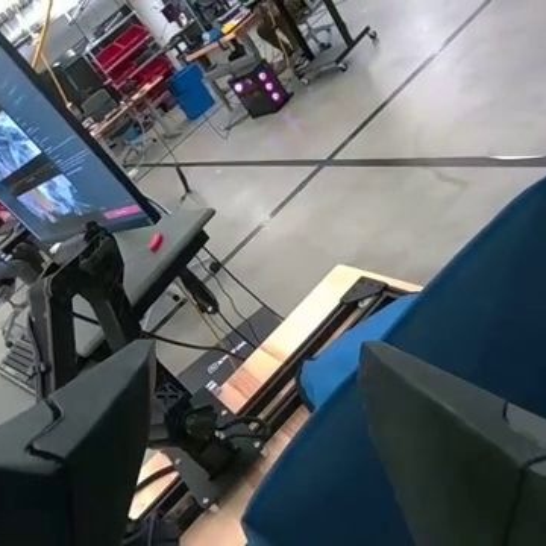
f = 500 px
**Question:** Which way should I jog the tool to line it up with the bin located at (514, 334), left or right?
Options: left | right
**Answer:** right

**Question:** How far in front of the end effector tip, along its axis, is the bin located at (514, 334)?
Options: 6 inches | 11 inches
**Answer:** 11 inches

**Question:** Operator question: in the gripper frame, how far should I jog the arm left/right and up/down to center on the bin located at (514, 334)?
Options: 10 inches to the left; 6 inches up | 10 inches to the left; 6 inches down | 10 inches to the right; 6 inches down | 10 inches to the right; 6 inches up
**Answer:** 10 inches to the right; 6 inches down

